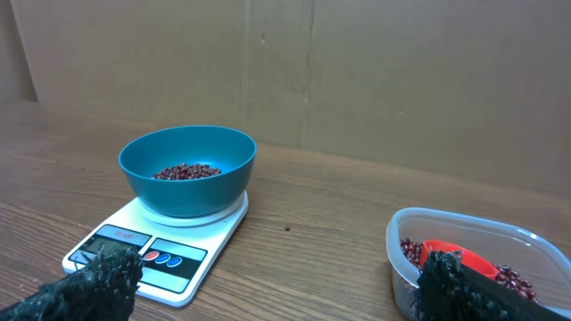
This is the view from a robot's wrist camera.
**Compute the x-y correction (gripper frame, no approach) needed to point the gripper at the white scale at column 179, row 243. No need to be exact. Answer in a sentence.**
It's 0.12 meters to the left and 0.15 meters down in the gripper's frame.

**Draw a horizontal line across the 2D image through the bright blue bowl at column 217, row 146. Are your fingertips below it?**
Yes.

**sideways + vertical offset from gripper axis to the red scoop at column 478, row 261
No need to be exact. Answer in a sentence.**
Move the gripper 0.20 meters to the right and 0.14 meters down.

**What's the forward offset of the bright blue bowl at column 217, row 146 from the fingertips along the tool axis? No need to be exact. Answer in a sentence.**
Ignoring sideways offset, the bright blue bowl at column 217, row 146 is ahead of the fingertips along the approach axis by 0.34 meters.

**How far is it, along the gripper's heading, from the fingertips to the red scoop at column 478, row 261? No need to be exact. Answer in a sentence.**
The axial distance from the jaws to the red scoop at column 478, row 261 is 0.15 meters.

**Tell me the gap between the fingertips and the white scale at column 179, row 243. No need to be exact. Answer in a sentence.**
The distance from the fingertips to the white scale at column 179, row 243 is 0.27 meters.

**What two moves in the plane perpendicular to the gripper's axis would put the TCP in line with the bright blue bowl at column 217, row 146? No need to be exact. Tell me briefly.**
Shift 0.10 meters to the left and 0.10 meters down.

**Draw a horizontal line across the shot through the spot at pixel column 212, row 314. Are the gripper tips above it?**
Yes.

